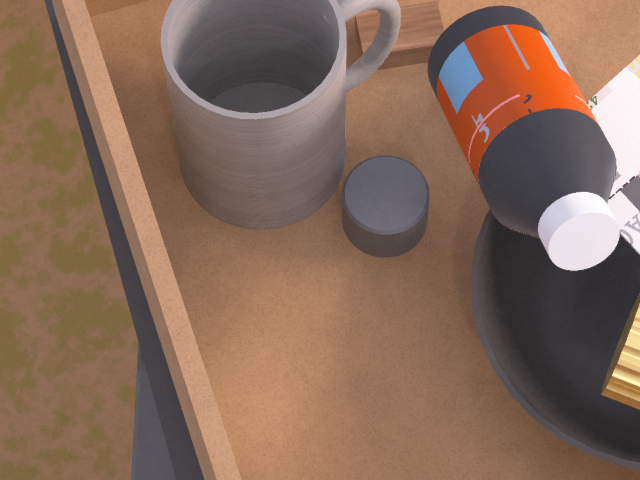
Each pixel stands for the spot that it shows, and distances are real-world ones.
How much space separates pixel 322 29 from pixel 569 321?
17.6 centimetres

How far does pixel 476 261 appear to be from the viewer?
3.019 ft

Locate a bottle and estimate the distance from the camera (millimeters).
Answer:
[527, 133], 839 millimeters

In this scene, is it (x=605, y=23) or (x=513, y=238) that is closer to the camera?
(x=513, y=238)

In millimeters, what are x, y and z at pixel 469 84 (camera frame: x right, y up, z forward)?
(63, 66, 877)

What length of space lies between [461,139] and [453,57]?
0.039 meters

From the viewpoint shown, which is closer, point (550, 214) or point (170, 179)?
point (550, 214)

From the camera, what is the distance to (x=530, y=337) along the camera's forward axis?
94.0 centimetres

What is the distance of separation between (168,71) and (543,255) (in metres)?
0.199

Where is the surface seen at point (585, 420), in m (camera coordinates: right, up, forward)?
(0.118, -0.080, 0.920)

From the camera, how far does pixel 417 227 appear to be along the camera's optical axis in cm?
95.3

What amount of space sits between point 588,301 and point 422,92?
134 mm

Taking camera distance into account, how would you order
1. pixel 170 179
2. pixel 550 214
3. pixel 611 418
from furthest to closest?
pixel 170 179 → pixel 611 418 → pixel 550 214

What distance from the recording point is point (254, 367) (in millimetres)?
949

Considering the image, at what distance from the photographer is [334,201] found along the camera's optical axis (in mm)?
983

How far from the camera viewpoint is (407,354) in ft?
3.119

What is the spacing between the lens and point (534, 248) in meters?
0.954

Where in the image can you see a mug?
(259, 76)

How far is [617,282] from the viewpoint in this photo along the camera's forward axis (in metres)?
0.960
